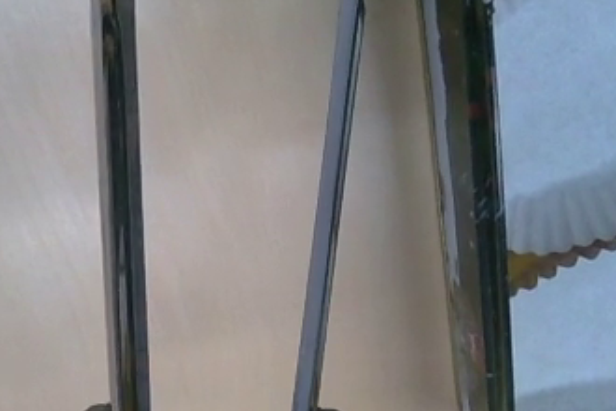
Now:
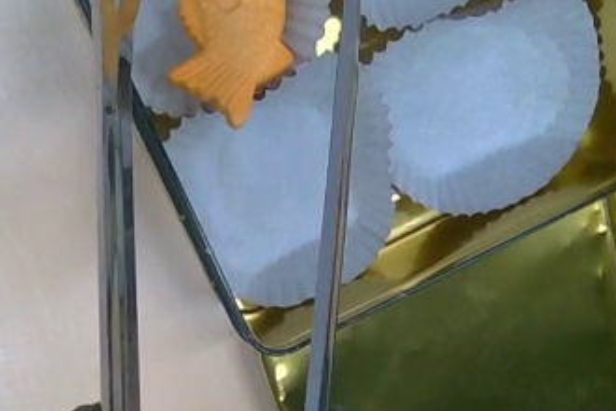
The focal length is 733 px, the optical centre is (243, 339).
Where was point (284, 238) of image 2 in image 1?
[557, 373]
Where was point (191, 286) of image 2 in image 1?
[431, 387]
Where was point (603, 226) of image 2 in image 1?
out of view
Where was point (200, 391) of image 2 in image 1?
out of view
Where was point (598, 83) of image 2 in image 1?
out of view
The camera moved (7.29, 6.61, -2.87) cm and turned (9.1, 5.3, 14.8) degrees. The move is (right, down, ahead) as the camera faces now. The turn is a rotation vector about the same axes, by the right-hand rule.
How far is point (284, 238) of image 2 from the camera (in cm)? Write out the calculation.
In image 1: (557, 373)
Lens distortion: small
Corrected for the turn = (557, 373) rotated by (-9.1, -5.3, -14.8) degrees = (496, 415)
Parallax in x = 496 - 284 = 212 px
Pixels from centre = 496 - 243 = 253 px
Depth = (focal length * move right - pixels from centre * move ahead) / parallax = (733 * 7.29 - 253 * (-2.87)) / 212 = (5343.57 - (-726.11)) / 212 = 6069.68 / 212 = 28.6 cm
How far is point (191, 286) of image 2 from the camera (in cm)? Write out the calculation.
In image 1: (431, 387)
Lens distortion: small
Corrected for the turn = (431, 387) rotated by (-9.1, -5.3, -14.8) degrees = (384, 461)
Parallax in x = 384 - 191 = 193 px
Pixels from centre = 384 - 243 = 141 px
Depth = (focal length * move right - pixels from centre * move ahead) / parallax = (733 * 7.29 - 141 * (-2.87)) / 193 = (5343.57 - (-404.67)) / 193 = 5748.24 / 193 = 29.8 cm
